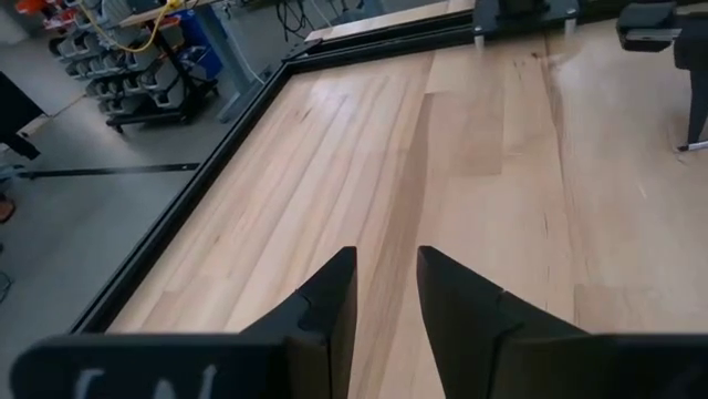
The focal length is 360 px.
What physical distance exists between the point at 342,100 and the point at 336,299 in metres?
0.450

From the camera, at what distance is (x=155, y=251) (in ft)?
1.243

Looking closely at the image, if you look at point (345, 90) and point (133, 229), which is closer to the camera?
point (345, 90)

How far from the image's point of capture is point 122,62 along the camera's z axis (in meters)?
2.400

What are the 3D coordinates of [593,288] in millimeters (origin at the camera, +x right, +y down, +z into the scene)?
(149, 54, 224)

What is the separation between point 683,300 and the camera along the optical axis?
20.4cm

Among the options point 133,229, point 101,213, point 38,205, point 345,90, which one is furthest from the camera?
point 38,205

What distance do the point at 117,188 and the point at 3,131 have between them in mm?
1562

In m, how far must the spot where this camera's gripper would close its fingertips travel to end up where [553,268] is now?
0.182

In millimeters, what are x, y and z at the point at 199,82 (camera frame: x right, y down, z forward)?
(-1238, -942, 2801)

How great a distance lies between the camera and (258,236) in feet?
1.160

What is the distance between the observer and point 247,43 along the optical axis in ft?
10.143

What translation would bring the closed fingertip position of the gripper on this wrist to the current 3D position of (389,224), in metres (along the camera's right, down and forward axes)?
(0.019, 0.000, 0.203)

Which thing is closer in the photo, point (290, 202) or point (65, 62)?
point (290, 202)

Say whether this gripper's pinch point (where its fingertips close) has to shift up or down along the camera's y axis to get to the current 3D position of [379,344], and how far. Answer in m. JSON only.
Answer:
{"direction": "down", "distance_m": 0.077}

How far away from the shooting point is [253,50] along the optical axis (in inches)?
121.87

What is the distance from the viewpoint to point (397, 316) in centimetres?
25.2

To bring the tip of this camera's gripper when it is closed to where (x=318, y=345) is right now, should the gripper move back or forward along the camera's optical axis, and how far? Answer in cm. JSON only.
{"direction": "back", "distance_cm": 5.5}

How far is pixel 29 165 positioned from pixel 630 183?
13.648 feet

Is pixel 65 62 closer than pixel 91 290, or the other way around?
pixel 91 290

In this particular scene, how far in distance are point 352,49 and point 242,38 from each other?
2.842 m

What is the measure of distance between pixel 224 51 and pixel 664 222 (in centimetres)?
275.4

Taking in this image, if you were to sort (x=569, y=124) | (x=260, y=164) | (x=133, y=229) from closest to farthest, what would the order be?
(x=569, y=124) < (x=260, y=164) < (x=133, y=229)

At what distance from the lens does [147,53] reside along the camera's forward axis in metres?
2.375

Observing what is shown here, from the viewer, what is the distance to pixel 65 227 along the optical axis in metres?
2.165

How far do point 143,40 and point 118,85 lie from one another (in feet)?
1.813

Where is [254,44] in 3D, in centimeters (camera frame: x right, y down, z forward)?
(-91.5, -141.1, 319.5)
